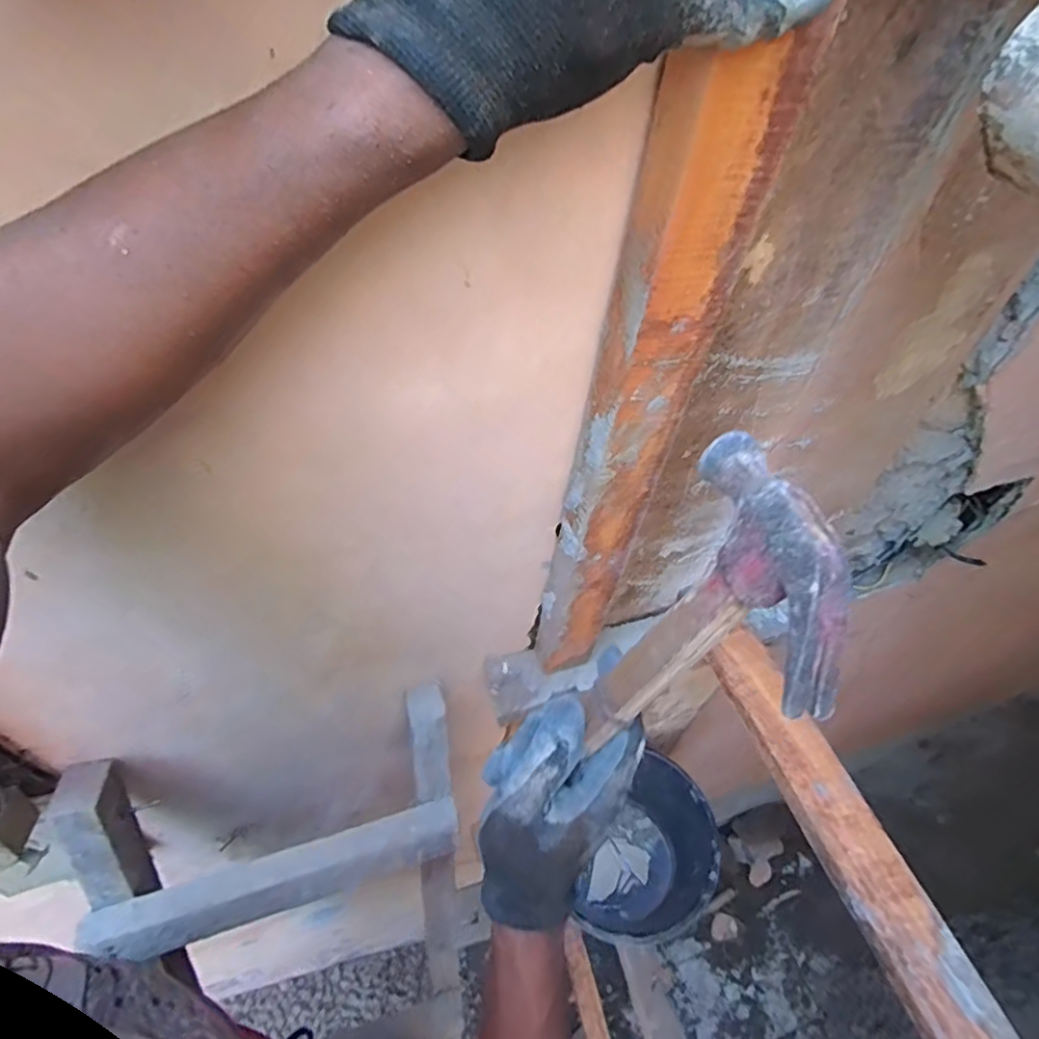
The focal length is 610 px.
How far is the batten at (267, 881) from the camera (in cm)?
62.8
